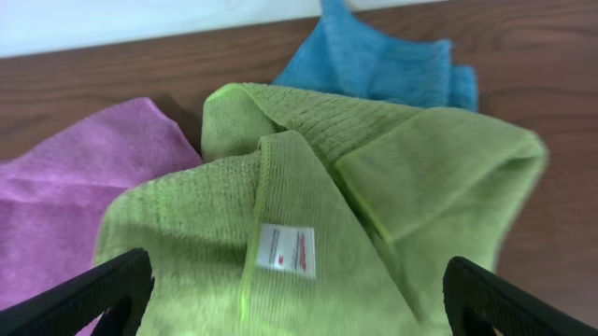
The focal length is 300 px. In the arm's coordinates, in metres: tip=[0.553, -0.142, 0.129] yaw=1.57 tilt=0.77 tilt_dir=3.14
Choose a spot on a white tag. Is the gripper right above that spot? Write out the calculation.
White tag: pixel (287, 242)
Going straight down, the gripper lands at: (296, 276)
Offset right in the picture ≈ -0.004 m
Offset up in the picture ≈ 0.016 m
Picture right, in the arm's axes = (cos(yaw), sin(yaw)) = (cos(1.57), sin(1.57)) = (0.001, 1.000)
Picture up, in the arm's axes = (-sin(yaw), cos(yaw)) = (-1.000, 0.001)
Move = offset right · picture right + offset up · picture up = -0.004 · (0.001, 1.000) + 0.016 · (-1.000, 0.001) = (-0.016, -0.004) m
Goal = tip + move = (0.553, -0.142) + (-0.016, -0.004) = (0.537, -0.146) m
Distance to move = √((-0.016)² + (-0.004)²) = 0.016 m
Lined up (within 0.02 m)? 0.016 < 0.02, so yes
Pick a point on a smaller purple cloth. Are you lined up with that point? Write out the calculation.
Smaller purple cloth: pixel (125, 146)
Going straight down, the gripper lands at: (296, 276)
Offset right in the picture ≈ -0.116 m
Offset up in the picture ≈ 0.082 m
Picture right, in the arm's axes = (cos(yaw), sin(yaw)) = (cos(1.57), sin(1.57)) = (0.001, 1.000)
Picture up, in the arm's axes = (-sin(yaw), cos(yaw)) = (-1.000, 0.001)
Move = offset right · picture right + offset up · picture up = -0.116 · (0.001, 1.000) + 0.082 · (-1.000, 0.001) = (-0.082, -0.116) m
Goal = tip + move = (0.553, -0.142) + (-0.082, -0.116) = (0.471, -0.258) m
Distance to move = √((-0.082)² + (-0.116)²) = 0.142 m
Lined up (within 0.02 m)? 0.142 ≥ 0.02, so no
